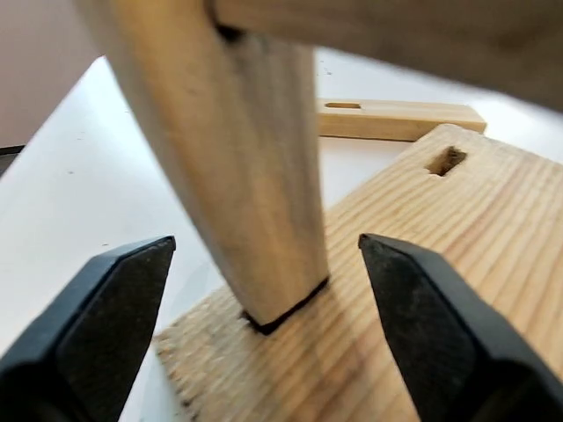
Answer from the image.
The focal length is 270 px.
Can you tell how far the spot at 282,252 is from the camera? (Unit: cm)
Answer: 8.5
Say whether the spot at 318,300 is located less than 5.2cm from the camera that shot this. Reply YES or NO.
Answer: NO
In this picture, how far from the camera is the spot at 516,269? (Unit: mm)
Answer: 111
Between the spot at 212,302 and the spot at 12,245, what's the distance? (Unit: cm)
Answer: 14.6
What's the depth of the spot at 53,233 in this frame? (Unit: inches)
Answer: 6.6
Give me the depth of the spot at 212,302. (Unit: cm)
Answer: 10.8
